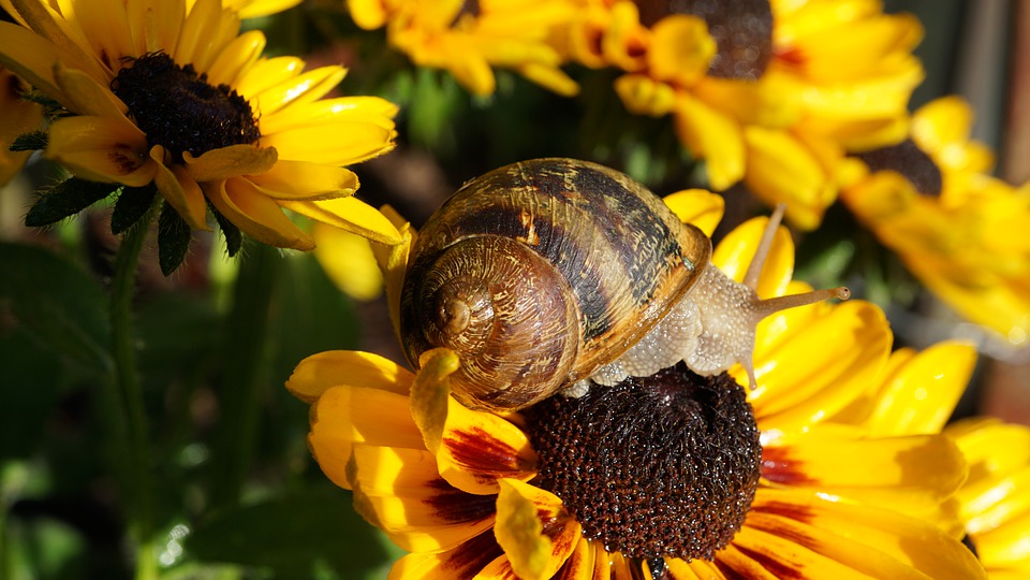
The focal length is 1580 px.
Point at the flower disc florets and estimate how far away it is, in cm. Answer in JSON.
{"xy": [651, 461], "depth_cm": 15.2}
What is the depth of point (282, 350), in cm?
21.4
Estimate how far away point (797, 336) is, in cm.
17.3
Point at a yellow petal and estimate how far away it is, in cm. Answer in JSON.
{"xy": [869, 467], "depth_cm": 16.4}
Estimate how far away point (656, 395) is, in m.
0.157
